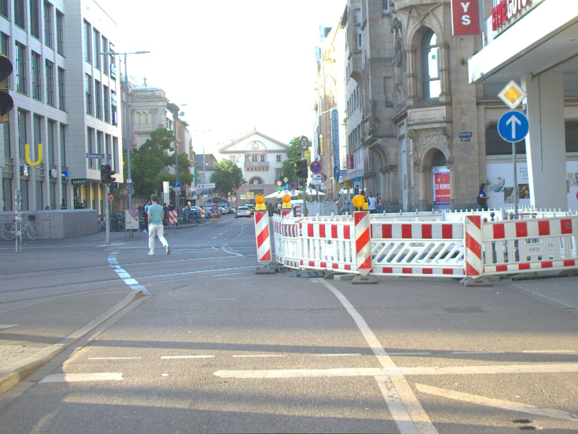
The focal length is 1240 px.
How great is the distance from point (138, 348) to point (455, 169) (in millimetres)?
40789

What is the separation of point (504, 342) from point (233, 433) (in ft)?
17.3

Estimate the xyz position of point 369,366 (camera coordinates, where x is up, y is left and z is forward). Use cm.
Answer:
(-135, -73, 1122)

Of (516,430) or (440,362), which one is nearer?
(516,430)

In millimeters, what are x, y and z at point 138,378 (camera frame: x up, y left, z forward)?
(-1356, 1270, 10493)

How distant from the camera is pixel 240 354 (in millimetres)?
12023

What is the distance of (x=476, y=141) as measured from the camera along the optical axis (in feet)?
168

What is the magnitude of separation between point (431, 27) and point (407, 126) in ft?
36.9

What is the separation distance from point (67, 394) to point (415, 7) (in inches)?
1726

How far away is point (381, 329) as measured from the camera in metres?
14.1

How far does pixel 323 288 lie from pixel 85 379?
408 inches

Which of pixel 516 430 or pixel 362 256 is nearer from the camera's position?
pixel 516 430

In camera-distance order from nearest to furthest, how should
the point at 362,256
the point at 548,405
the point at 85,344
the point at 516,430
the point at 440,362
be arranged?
the point at 516,430 → the point at 548,405 → the point at 440,362 → the point at 85,344 → the point at 362,256

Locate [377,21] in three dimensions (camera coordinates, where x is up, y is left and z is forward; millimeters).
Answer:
(10079, -4594, 64128)

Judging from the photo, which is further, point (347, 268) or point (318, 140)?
point (318, 140)

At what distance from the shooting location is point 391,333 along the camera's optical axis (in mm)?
13682

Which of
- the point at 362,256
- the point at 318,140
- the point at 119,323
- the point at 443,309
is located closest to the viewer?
the point at 119,323

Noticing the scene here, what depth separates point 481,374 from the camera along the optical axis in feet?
34.5

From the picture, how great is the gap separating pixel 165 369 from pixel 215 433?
3.02 meters

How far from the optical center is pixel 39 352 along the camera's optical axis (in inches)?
481

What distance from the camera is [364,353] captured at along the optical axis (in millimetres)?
12048

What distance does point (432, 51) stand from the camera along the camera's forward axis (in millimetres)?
52479

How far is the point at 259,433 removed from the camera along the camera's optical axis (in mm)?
8041
